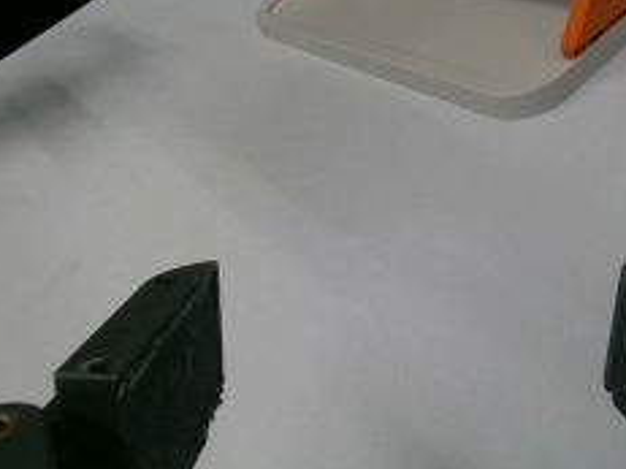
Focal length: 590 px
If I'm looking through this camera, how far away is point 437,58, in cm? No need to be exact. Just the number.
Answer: 27
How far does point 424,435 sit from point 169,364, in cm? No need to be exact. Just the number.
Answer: 10
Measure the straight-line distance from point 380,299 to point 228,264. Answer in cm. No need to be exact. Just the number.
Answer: 8
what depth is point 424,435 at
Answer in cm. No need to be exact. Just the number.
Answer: 16
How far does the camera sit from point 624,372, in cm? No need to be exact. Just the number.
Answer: 9
